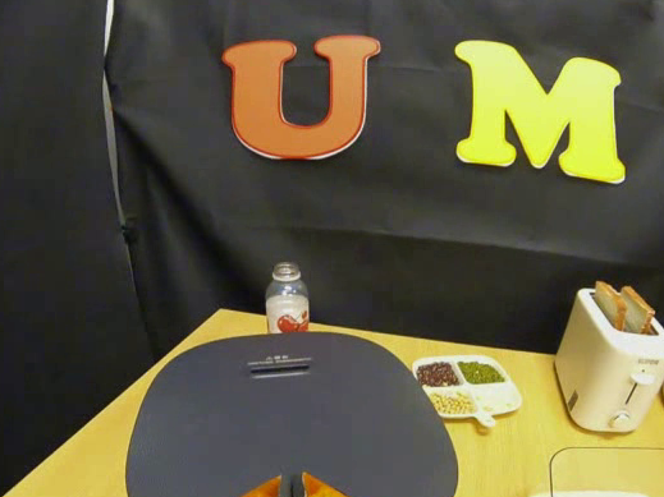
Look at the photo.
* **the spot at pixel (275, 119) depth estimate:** 72.8 centimetres.
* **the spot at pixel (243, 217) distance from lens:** 78.7 centimetres.
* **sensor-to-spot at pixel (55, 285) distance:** 72.8 centimetres.
